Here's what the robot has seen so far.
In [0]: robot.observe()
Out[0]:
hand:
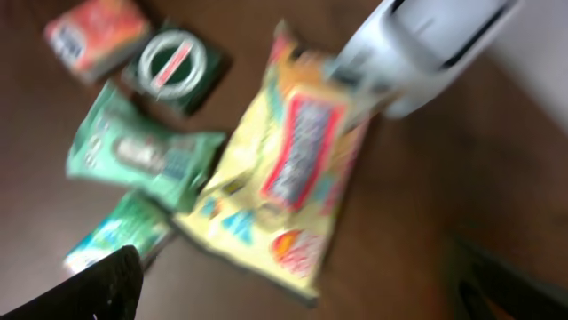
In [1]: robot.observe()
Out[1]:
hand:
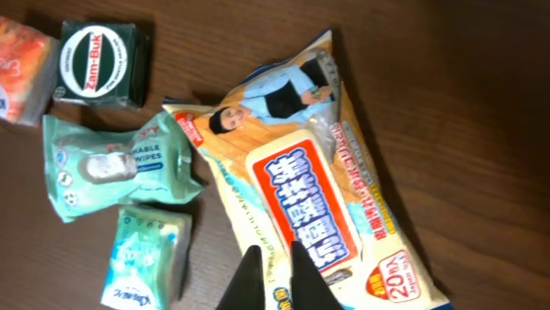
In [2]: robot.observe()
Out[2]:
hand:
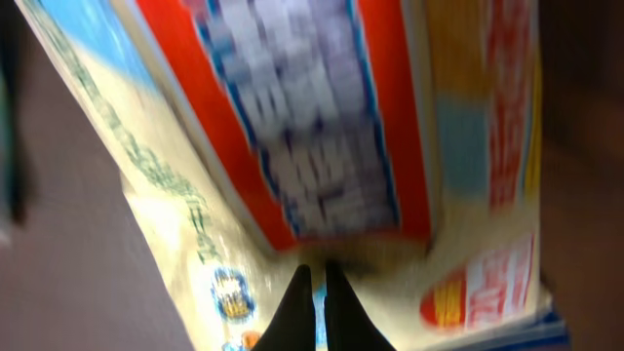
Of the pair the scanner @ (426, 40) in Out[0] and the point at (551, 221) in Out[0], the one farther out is the point at (551, 221) in Out[0].
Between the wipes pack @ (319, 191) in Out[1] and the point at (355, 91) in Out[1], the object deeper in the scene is the point at (355, 91) in Out[1].
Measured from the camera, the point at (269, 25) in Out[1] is 10 in away.
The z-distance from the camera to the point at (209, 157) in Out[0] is 10 in.
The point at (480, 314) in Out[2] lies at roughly 5 in from the camera.
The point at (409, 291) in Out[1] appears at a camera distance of 8 in.
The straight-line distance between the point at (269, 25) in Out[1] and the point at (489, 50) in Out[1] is 7 in.
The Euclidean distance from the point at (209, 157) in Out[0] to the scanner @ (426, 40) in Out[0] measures 8 in.
